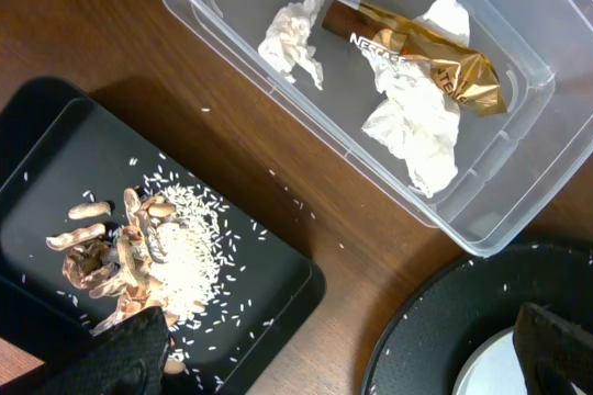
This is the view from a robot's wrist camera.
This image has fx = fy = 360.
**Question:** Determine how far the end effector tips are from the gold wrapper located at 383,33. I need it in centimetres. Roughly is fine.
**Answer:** ~25 cm

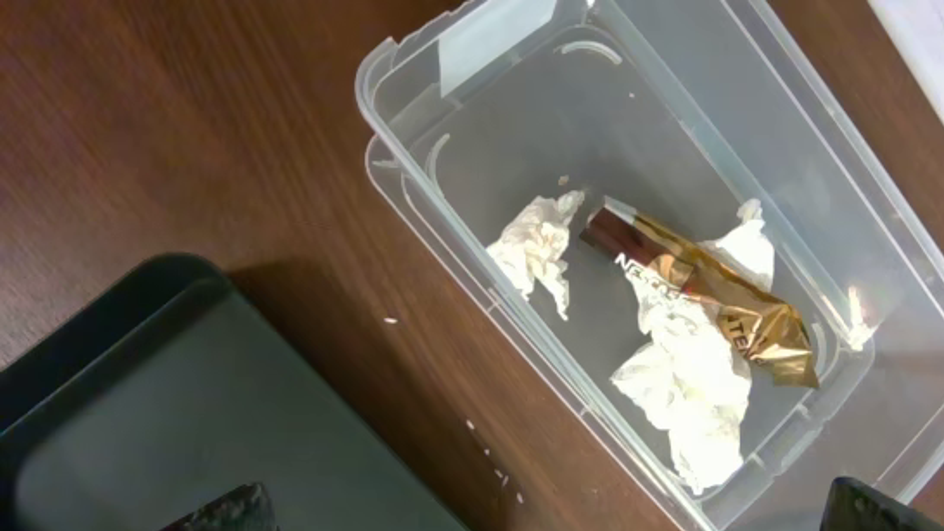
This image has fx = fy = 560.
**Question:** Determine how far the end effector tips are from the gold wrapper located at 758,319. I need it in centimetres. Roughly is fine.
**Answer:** ~26 cm

